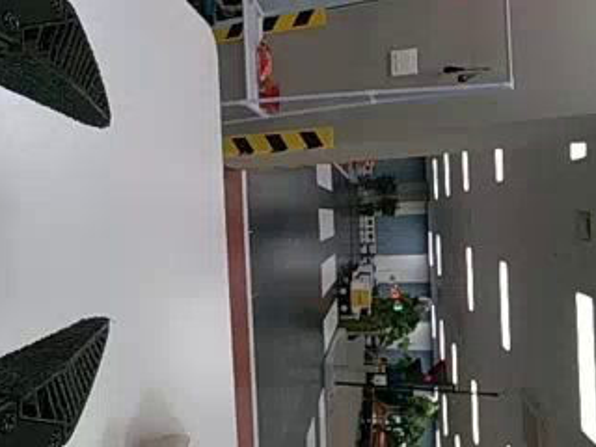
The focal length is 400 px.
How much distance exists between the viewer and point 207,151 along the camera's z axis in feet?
1.900

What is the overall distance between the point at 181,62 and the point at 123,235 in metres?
0.260

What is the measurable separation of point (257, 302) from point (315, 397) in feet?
10.232

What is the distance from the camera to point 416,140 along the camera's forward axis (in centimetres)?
218.1

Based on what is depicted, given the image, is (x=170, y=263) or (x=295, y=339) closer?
(x=170, y=263)

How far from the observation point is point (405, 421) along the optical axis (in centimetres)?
1172.8

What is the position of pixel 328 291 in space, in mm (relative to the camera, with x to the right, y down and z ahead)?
(552, 1267, 7589)

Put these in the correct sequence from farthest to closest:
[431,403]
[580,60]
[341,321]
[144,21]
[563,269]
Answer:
[431,403] → [341,321] → [563,269] → [580,60] → [144,21]

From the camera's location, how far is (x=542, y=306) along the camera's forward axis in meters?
4.649

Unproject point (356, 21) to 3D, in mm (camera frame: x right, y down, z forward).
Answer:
(291, -1020, 2049)

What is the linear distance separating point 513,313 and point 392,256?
259.12 inches

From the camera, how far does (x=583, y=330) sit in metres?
3.664

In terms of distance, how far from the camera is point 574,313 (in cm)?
388.5

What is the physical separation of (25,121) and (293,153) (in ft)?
7.045

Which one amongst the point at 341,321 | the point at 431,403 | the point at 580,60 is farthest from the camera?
the point at 431,403

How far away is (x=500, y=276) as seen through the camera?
6.294m

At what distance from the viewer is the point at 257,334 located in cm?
332.6

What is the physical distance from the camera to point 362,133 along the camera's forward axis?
2.065m

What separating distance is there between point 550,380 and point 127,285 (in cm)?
525.9

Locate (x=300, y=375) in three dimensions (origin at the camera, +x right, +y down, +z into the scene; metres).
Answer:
(0.024, 1.867, 4.971)

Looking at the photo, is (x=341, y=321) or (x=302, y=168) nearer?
(x=302, y=168)

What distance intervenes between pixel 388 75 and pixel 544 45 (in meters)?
0.675
